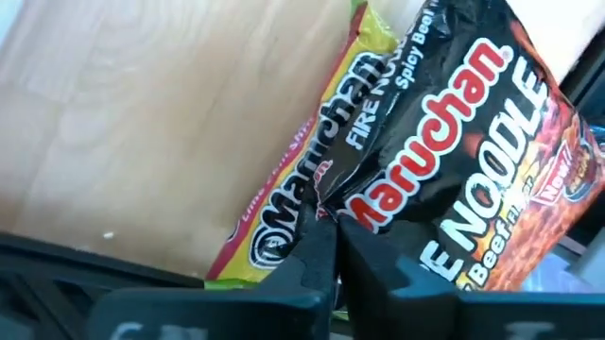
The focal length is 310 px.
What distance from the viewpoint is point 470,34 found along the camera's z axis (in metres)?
0.119

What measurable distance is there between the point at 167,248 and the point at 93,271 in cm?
3.0

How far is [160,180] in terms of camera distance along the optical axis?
0.427 feet

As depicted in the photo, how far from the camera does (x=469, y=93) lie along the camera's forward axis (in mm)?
120

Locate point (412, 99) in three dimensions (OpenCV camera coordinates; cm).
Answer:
(4.1, -2.8, 11.6)

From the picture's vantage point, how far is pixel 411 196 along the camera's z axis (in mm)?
118

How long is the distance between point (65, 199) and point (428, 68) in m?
0.151

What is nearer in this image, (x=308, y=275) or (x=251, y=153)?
(x=308, y=275)

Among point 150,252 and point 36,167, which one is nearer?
point 36,167

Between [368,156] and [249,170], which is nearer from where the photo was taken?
[368,156]

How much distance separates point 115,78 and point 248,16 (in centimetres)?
5.5

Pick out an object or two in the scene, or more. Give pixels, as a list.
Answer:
- yellow-green packet (302, 161)

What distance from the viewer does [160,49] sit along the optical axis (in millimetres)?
113

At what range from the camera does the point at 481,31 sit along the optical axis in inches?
4.70

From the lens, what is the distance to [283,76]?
0.133m

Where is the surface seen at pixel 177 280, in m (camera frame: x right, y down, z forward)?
(-0.060, 0.050, 0.142)

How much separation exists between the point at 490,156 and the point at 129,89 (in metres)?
0.144

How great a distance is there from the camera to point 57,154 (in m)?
0.112
